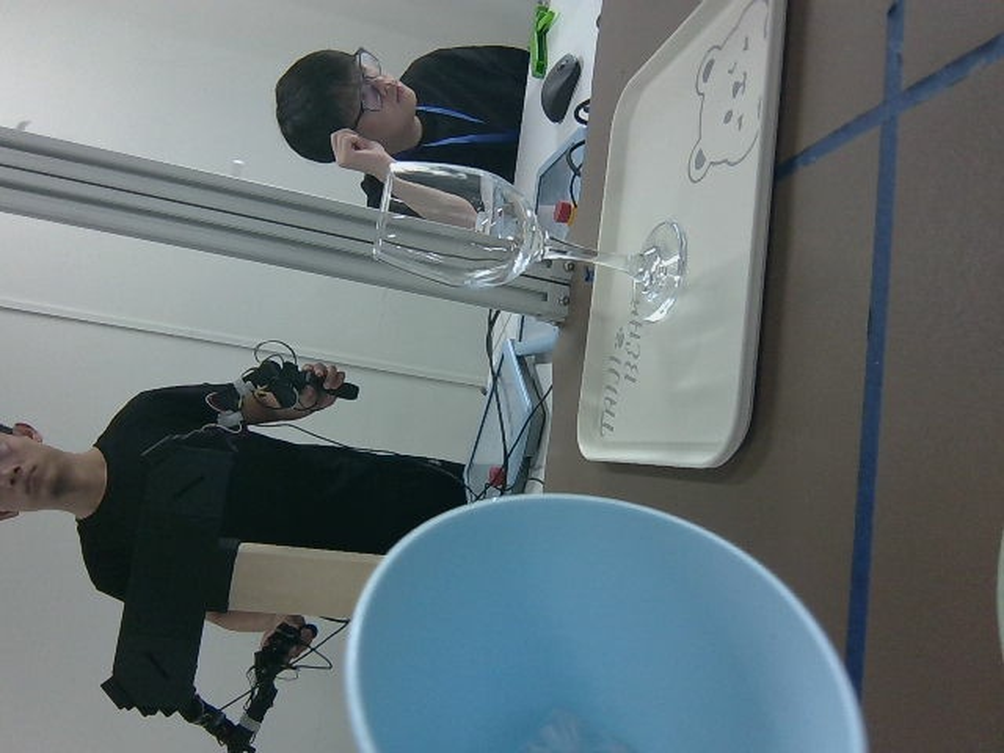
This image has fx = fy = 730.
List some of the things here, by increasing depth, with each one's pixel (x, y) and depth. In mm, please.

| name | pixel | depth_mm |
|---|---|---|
| clear wine glass | [512, 237] | 460 |
| white tray | [692, 143] | 492 |
| black computer mouse | [559, 85] | 1133 |
| green tool | [537, 47] | 1352 |

